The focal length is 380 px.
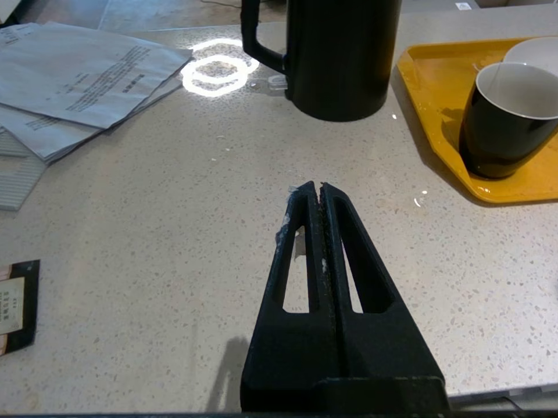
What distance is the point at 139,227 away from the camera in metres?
0.396

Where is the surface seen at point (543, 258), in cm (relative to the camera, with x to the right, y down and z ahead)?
(25.5, 4.8, 35.6)

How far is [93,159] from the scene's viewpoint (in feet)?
1.506

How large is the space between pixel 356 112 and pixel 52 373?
421mm

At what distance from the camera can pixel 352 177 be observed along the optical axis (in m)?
0.426

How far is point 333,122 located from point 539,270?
280 millimetres

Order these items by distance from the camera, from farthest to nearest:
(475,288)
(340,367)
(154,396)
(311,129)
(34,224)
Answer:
(311,129) → (34,224) → (475,288) → (154,396) → (340,367)

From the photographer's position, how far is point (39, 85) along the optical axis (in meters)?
0.552

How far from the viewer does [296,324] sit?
82mm

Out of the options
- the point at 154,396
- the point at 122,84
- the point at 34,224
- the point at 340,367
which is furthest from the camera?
the point at 122,84

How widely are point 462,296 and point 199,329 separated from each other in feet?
0.779

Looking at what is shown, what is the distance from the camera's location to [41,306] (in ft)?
1.140

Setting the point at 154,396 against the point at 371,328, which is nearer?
the point at 371,328

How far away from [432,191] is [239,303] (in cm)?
24.0

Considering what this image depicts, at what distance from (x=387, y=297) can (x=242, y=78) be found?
515 millimetres

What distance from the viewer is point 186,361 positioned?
31.3 cm

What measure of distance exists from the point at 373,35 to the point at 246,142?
0.188m

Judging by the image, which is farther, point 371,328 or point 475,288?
point 475,288

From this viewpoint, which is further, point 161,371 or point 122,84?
point 122,84

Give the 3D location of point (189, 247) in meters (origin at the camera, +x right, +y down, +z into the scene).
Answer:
(-0.090, 0.039, 0.378)

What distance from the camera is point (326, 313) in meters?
0.085

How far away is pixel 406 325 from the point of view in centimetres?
8.2

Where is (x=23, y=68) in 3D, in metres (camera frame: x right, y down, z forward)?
(-0.395, -0.218, 0.584)
